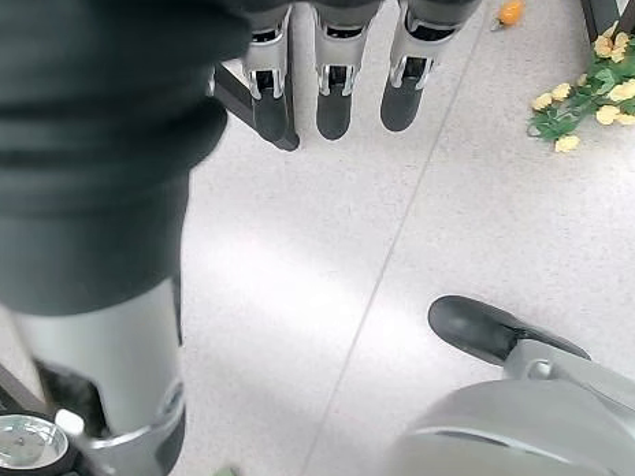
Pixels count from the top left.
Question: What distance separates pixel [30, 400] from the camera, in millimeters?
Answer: Estimated at 902 millimeters.

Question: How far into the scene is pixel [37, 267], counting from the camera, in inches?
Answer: 2.3 inches.

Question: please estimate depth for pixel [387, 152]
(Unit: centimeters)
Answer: That's 69.6 centimeters.

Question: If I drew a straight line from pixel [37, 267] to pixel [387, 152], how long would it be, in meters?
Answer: My estimate is 0.670 meters.

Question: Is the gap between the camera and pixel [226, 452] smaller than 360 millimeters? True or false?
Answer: False

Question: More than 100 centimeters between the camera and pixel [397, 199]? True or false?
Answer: False

